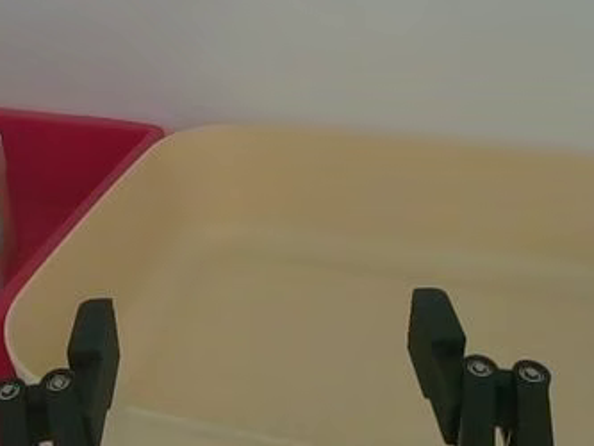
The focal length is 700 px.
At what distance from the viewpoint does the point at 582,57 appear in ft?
1.284

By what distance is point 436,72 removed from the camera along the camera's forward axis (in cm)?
41.0

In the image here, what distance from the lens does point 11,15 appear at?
0.443 m

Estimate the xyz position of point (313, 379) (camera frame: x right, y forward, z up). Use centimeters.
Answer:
(0.7, 36.8, -7.9)

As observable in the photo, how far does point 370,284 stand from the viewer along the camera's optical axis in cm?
43.1

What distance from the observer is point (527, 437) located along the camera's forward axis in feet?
0.464

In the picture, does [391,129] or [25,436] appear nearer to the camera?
[25,436]

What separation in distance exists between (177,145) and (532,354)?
0.231 meters

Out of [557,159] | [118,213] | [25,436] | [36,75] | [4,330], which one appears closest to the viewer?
[25,436]

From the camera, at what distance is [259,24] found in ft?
1.365

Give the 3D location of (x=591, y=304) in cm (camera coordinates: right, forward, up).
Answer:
(16.5, 41.5, -4.5)

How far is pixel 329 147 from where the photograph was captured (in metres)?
0.428

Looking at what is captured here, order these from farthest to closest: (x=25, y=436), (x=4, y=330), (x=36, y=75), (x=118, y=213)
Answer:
(x=36, y=75) → (x=118, y=213) → (x=4, y=330) → (x=25, y=436)

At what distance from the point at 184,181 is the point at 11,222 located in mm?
111

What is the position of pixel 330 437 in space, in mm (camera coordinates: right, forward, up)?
(15, 338, -99)

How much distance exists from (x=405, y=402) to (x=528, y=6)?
0.219m

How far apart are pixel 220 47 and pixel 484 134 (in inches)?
6.60

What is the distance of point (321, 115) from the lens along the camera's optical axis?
1.431 ft

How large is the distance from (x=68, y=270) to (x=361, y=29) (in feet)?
0.707

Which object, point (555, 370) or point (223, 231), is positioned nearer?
point (555, 370)

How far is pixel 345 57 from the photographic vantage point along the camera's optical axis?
1.365 ft

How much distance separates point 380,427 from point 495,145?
0.574 feet

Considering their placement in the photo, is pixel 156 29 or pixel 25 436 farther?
pixel 156 29
